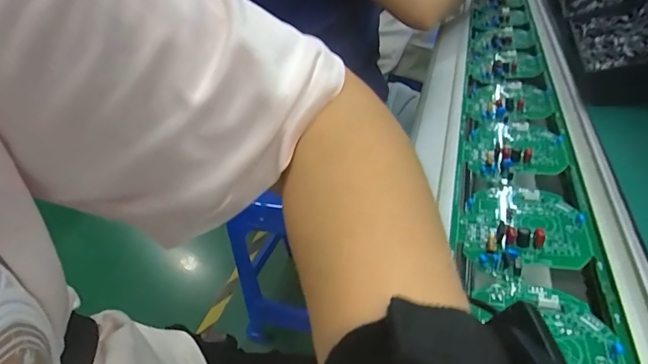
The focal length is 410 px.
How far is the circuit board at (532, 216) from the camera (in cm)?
30.3
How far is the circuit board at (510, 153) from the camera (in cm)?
38.6
